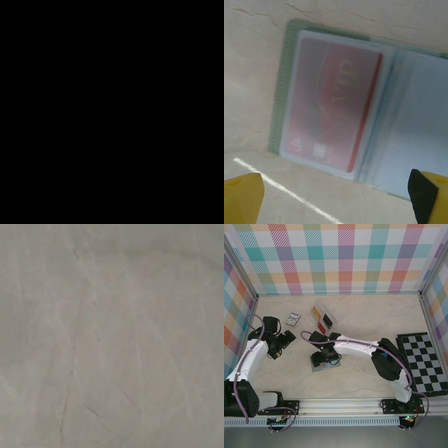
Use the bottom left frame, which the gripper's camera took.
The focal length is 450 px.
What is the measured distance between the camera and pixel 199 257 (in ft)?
0.738

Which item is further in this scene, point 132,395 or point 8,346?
point 132,395

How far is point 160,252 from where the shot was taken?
0.216 m

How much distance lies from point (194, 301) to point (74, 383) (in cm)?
7.2

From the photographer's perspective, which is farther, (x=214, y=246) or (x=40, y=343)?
(x=214, y=246)

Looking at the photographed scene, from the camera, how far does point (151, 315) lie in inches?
8.68

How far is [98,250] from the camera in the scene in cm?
20.4

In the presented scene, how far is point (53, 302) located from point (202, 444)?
0.381 ft

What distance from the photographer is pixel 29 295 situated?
0.640 feet

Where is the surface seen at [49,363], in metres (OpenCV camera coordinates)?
(-0.028, 0.013, 0.204)

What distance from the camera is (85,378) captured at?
0.212 metres

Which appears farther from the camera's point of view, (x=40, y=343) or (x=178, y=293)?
(x=178, y=293)

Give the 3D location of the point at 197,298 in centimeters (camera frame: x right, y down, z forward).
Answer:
(4.1, -1.8, 22.9)

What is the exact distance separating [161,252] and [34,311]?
0.217 ft

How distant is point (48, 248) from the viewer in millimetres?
195

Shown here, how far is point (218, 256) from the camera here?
22.9 centimetres

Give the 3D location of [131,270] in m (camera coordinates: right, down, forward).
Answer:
(0.009, -0.030, 0.212)

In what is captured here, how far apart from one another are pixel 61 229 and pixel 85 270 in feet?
0.068

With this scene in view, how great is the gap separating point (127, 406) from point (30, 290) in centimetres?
7.6

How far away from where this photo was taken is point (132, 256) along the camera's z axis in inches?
8.30
